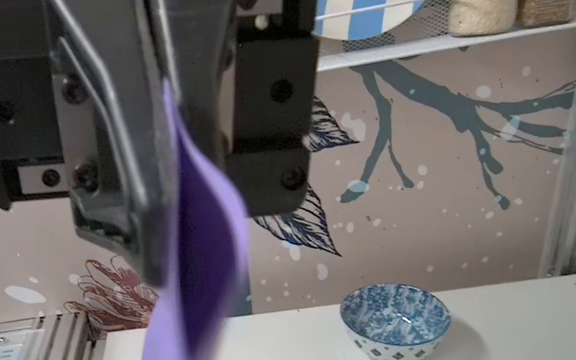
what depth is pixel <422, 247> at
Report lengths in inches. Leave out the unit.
33
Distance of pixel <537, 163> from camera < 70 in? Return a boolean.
True
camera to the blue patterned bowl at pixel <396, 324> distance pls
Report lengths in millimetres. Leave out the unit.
679
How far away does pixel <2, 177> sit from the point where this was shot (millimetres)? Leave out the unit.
139
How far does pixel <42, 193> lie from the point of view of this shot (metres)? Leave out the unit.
0.15
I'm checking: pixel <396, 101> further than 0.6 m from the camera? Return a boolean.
True
